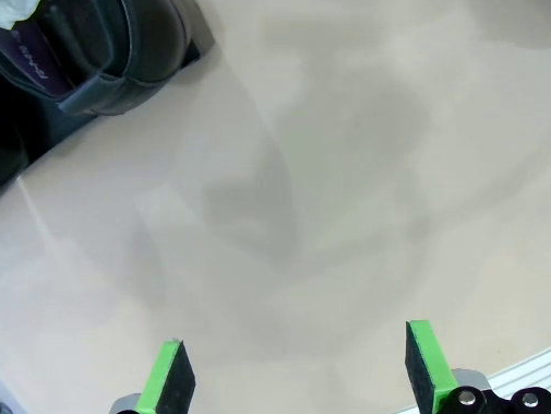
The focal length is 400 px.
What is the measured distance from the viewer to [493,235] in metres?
0.30

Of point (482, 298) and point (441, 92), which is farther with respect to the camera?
point (482, 298)

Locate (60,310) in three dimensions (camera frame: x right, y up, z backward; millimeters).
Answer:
(-226, -105, -362)

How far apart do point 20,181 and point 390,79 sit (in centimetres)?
33.8

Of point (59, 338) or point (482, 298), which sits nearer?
point (482, 298)

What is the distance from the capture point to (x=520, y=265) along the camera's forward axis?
309mm

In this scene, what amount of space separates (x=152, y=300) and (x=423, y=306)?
248 mm

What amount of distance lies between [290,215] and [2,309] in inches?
13.89

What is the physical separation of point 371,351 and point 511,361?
0.16 meters

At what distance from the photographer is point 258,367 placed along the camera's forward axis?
36.1 centimetres

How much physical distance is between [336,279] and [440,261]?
0.09 m

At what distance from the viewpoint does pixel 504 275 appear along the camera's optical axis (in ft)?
1.03

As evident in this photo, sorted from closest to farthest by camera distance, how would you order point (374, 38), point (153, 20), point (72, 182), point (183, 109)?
point (153, 20) → point (374, 38) → point (183, 109) → point (72, 182)

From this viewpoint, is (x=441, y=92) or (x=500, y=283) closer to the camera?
(x=441, y=92)

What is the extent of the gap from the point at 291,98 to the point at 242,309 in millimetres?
184

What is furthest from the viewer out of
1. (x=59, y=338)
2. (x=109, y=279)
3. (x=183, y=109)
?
(x=59, y=338)

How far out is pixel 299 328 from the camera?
0.34 m

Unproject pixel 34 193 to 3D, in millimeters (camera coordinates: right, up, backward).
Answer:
(-227, 15, -326)

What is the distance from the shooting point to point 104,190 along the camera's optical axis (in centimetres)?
31.9

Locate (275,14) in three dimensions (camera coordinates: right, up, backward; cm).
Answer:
(-0.1, 14.1, -26.8)

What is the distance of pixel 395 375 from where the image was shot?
0.35m

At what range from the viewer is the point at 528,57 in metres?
0.26

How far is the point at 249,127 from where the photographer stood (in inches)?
11.60
